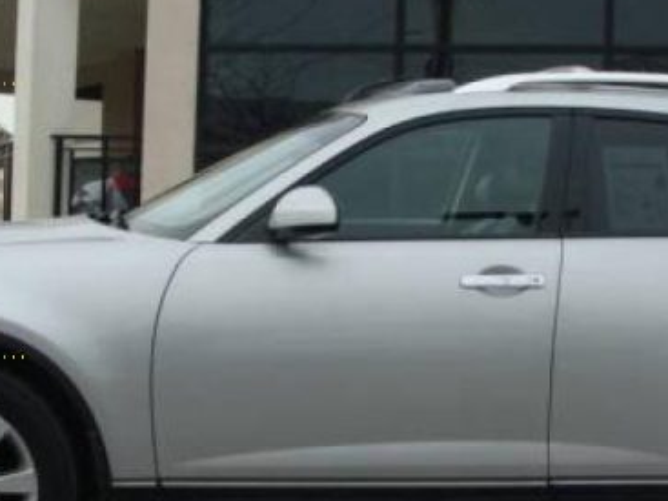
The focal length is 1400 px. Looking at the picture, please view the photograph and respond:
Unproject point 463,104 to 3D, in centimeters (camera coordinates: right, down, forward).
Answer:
(45, -51, 486)

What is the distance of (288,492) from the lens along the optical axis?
4.57 m

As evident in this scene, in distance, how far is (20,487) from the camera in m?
4.49

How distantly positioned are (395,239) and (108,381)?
1.04 meters

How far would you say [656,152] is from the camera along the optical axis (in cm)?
485

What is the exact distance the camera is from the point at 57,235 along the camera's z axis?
4802mm

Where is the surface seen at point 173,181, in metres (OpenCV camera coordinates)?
(-1.61, -0.69, 14.10)

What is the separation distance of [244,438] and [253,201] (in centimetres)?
78

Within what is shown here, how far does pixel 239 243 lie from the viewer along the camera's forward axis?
4599mm

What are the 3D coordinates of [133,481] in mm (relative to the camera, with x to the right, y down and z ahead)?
(-649, 750, 4553)

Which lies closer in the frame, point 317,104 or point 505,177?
point 505,177

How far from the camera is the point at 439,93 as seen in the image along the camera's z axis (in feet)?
16.2

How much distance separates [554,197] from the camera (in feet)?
15.6

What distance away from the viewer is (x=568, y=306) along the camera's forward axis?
4559 millimetres

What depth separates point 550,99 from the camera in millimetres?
4879

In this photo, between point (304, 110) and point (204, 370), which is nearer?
point (204, 370)

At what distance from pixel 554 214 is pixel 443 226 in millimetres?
382

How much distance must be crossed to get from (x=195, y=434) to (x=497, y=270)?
3.66ft

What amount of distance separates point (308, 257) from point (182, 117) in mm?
9785

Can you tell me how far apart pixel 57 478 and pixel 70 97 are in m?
12.0

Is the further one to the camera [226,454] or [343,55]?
[343,55]
